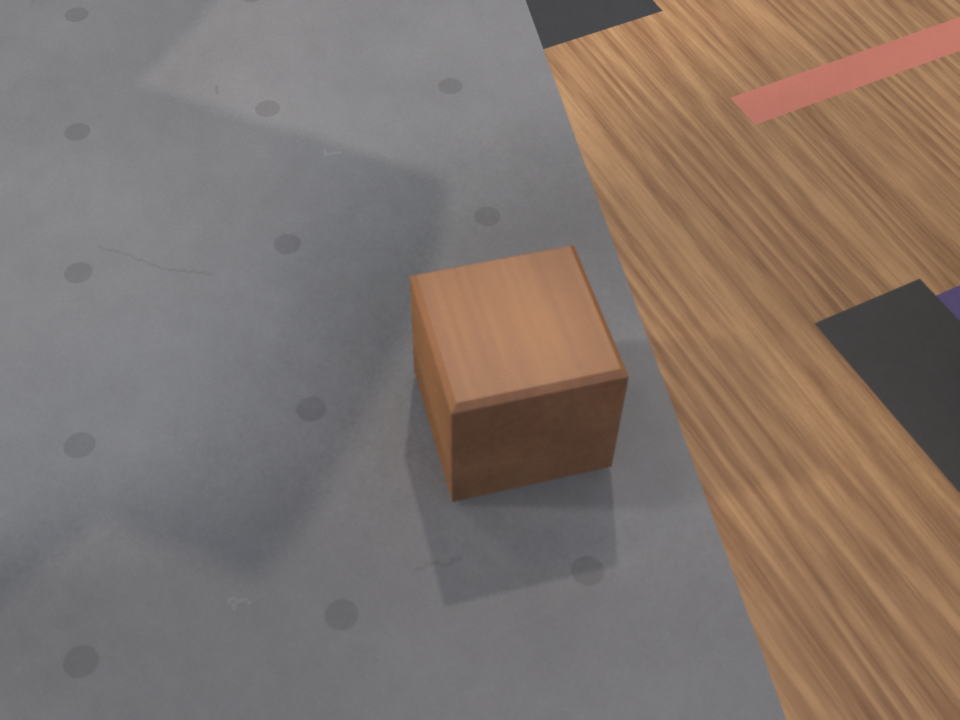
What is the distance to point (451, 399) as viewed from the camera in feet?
0.740

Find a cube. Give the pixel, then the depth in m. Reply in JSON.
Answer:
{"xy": [516, 371], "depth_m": 0.229}

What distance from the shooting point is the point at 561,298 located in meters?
0.240

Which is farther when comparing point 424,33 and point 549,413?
point 424,33

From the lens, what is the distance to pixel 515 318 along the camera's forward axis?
0.237m

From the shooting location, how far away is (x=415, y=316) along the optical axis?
0.814ft

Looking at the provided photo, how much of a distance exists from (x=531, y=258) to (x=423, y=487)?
0.053 meters

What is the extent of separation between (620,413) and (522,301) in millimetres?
29

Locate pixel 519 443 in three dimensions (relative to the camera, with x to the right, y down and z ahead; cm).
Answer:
(0.8, 1.6, 23.9)

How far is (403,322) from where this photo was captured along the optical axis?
0.920 ft

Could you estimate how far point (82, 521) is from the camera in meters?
0.248

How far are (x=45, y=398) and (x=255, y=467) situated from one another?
0.051 metres

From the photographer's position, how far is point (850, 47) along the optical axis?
0.343 meters

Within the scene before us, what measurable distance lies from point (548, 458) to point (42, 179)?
153 millimetres

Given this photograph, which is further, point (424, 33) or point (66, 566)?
point (424, 33)

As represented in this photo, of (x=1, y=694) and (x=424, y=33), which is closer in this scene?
(x=1, y=694)

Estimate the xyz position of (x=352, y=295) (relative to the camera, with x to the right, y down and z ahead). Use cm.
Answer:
(-3.0, -1.5, 28.5)

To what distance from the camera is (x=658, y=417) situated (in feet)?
0.871
